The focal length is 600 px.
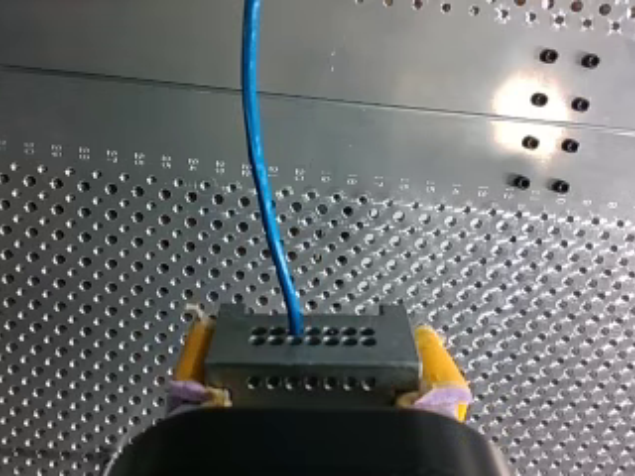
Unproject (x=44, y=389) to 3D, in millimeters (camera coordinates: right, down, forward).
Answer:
(-229, 127, 495)

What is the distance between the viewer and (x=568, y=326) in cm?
49.1

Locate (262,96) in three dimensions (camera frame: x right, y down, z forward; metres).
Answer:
(-0.039, -0.102, 0.434)

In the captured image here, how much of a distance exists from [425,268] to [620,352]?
18.2cm

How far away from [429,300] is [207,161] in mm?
206

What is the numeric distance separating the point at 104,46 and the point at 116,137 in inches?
2.48

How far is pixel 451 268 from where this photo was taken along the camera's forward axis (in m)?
0.474

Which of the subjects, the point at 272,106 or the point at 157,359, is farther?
the point at 157,359

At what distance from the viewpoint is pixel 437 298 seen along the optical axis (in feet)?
1.581

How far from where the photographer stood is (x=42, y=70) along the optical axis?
0.426 metres

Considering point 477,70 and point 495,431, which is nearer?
point 477,70

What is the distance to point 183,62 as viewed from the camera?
42.5cm

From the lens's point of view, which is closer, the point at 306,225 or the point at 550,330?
the point at 306,225

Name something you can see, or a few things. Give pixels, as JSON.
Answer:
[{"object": "connector", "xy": [310, 356]}]

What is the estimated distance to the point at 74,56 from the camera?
42.2 centimetres

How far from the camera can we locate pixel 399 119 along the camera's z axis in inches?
17.33

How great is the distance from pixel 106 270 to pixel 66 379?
0.105 meters

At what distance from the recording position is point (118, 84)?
0.428 meters
